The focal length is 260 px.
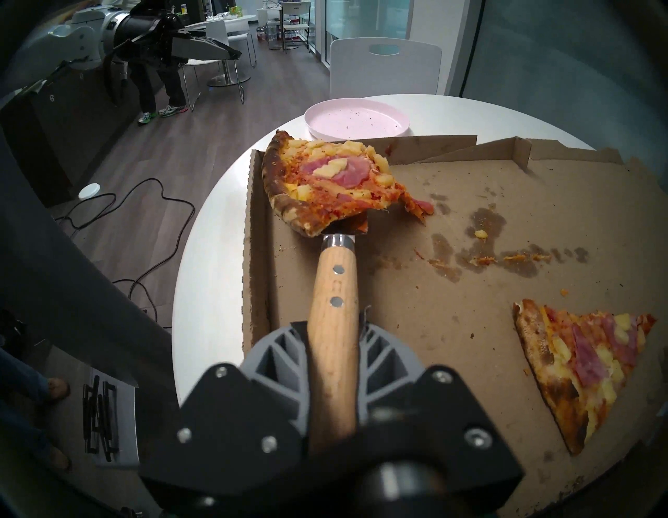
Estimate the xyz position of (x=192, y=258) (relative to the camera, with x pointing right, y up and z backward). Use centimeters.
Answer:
(-14.3, -0.5, -25.7)

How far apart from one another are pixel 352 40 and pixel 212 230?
95.9 centimetres

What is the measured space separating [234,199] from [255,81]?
3.50 metres

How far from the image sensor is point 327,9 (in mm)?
3001

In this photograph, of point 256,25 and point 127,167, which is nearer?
point 127,167

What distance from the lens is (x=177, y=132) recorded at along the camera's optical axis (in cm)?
211.0

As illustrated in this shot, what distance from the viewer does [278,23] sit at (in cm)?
405.4

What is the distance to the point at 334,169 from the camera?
20.6 centimetres

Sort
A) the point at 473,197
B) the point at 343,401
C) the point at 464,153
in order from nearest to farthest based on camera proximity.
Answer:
the point at 343,401 < the point at 473,197 < the point at 464,153

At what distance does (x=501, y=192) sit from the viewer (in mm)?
331

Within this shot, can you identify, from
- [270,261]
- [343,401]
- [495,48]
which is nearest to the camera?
[343,401]

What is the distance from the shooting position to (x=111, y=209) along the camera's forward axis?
1448mm

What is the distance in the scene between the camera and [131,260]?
119.2 centimetres

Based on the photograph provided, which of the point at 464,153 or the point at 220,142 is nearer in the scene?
the point at 464,153

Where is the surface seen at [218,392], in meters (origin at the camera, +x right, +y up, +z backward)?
(-0.031, -0.038, -0.065)

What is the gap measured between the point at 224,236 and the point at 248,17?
371.5 cm

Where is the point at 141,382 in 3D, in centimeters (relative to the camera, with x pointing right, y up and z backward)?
(-33.9, -23.0, -39.7)

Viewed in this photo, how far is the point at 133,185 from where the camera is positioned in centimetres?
160.0

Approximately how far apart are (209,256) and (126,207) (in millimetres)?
1702

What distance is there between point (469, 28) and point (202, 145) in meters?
1.94

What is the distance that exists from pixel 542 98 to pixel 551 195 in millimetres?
686

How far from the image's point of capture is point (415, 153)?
0.36 m

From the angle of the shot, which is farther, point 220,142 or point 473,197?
point 220,142
